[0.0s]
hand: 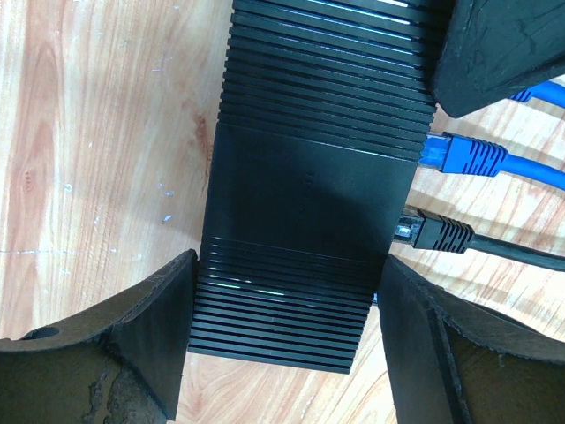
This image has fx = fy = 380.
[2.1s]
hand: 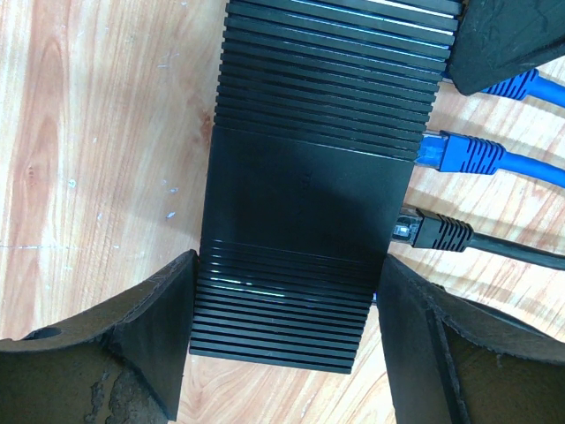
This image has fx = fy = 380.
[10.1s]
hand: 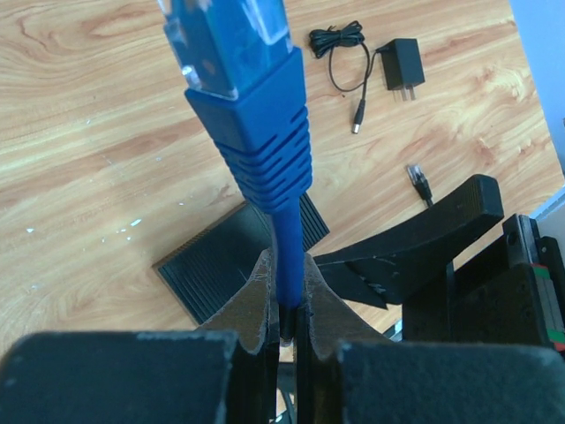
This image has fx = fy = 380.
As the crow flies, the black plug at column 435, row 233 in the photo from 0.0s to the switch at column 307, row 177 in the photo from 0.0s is 0.056 meters.
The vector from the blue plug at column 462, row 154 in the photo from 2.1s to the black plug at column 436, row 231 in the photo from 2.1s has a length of 0.030 meters.
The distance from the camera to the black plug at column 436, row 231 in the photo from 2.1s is 0.141 meters.
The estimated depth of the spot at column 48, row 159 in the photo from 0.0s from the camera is 0.150 meters.
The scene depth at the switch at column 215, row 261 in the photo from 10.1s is 0.300 meters.
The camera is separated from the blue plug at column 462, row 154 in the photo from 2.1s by 0.129 meters.
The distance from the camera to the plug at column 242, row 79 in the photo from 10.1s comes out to 0.059 meters.
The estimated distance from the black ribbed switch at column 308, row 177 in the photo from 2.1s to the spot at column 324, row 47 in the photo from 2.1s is 0.038 meters.
